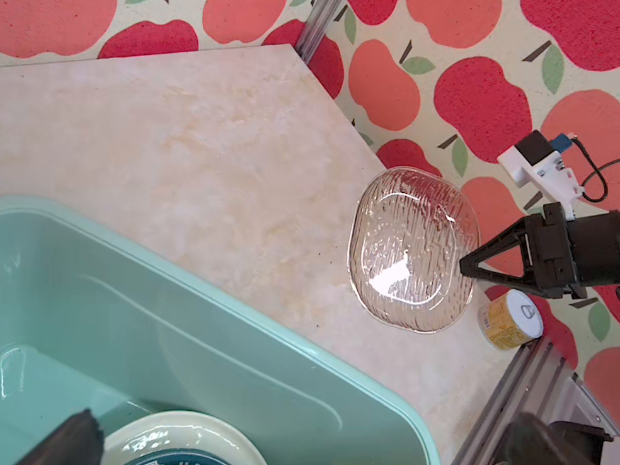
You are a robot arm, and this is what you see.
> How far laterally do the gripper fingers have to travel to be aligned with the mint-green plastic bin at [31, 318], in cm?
left by 22.8 cm
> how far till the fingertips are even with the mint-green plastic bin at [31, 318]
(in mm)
211 mm
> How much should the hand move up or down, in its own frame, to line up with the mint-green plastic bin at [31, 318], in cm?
down by 16.2 cm
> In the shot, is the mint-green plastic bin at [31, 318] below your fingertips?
no
